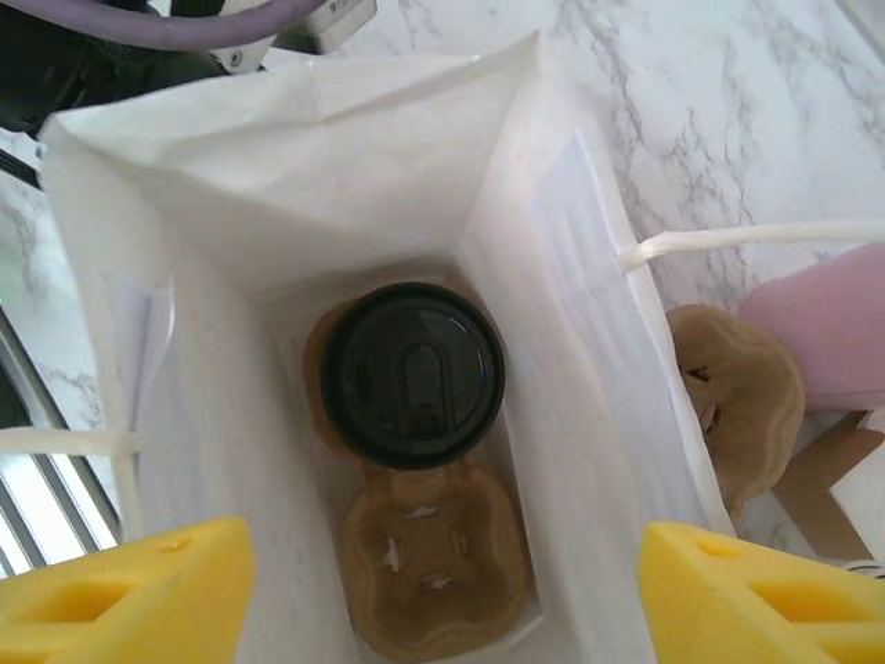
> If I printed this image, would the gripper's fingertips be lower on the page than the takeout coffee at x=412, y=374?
yes
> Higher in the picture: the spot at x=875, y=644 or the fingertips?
the fingertips
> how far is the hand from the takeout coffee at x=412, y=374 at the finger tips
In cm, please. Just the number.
15
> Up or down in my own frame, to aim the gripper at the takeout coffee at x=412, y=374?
down
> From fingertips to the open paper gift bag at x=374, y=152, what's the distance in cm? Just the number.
12
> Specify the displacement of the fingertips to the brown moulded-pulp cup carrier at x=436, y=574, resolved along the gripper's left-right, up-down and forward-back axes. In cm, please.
1 left, then 22 down, then 18 forward
